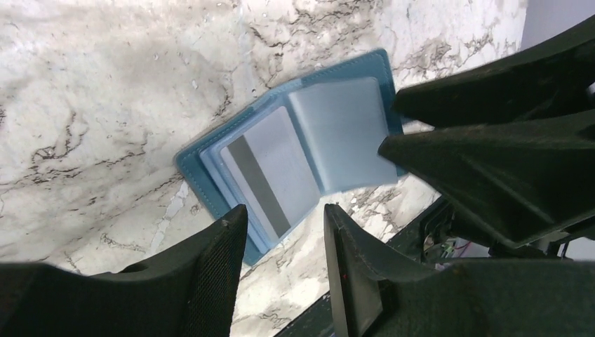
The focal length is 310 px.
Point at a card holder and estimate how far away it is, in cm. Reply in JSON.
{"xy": [290, 154], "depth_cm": 21.2}
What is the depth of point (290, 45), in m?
0.209
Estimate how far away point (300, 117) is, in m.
0.211
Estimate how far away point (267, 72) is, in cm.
20.1
